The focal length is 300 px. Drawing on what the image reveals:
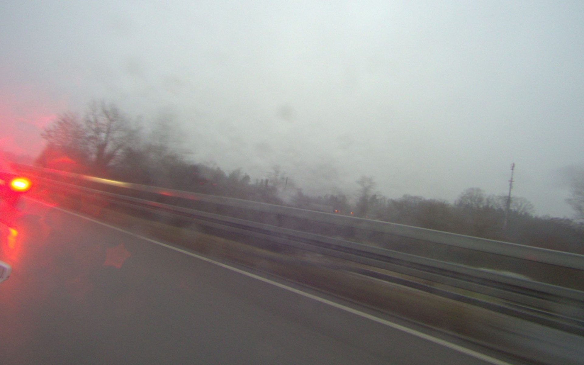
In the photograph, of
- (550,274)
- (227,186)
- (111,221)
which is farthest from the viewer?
(227,186)

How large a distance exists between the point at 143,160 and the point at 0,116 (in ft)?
41.2

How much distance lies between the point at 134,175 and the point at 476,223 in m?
29.5

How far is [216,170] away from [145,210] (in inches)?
264

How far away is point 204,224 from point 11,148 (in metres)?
5.44

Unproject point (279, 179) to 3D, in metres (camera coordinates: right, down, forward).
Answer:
(-0.47, -0.39, 10.38)

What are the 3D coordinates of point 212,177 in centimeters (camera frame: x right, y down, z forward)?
(-398, -64, 1469)

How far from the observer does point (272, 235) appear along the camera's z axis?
6004 mm

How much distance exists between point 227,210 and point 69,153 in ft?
57.5

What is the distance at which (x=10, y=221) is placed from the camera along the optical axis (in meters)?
7.50

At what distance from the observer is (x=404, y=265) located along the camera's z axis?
53.0 meters

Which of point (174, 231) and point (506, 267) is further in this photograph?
point (174, 231)

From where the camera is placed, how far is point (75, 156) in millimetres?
21636

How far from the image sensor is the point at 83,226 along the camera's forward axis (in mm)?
7517

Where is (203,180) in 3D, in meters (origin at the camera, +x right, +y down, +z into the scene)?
(-3.89, -0.43, 13.07)

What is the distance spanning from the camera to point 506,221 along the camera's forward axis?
2836 centimetres

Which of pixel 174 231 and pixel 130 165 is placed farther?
pixel 130 165

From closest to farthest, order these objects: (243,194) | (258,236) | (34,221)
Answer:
(258,236) < (34,221) < (243,194)

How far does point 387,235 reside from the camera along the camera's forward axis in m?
4.96

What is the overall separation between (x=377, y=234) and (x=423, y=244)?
28.5 inches

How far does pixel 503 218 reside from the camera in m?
28.6

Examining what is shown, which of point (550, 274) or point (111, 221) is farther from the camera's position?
point (111, 221)

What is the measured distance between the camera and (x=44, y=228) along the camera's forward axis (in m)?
6.52
